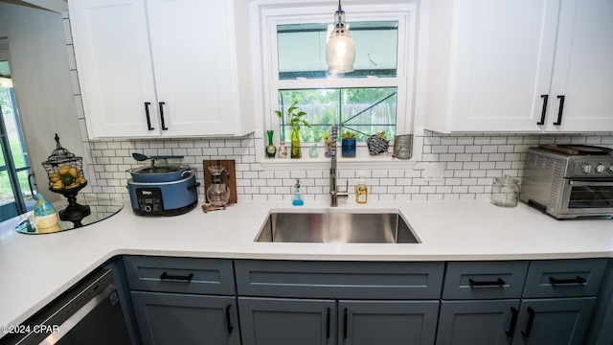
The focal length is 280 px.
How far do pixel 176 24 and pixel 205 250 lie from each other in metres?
1.13

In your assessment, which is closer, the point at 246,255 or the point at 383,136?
the point at 246,255

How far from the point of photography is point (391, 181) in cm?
183

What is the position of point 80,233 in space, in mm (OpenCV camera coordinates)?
(-1165, 314, 1446)

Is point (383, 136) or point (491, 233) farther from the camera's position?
point (383, 136)

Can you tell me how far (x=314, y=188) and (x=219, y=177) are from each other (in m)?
0.61

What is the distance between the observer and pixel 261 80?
175 cm

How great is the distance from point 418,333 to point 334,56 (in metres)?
1.33

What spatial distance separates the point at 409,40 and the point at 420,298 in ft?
4.76

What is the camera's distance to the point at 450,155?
1784mm

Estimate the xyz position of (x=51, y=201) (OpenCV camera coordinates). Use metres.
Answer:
(-1.70, 0.19, 1.87)

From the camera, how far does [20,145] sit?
1609 millimetres

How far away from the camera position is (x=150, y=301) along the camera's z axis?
1373mm

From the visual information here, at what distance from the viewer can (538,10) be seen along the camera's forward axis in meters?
1.32

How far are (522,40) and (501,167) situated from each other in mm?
763

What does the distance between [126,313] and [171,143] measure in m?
1.01

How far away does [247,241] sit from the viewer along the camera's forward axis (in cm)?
135

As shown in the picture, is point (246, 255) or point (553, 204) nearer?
point (246, 255)

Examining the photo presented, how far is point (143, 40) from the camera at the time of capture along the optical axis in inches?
56.8

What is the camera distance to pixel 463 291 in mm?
1269

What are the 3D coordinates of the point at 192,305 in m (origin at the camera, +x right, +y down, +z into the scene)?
(-0.55, 0.64, 1.36)
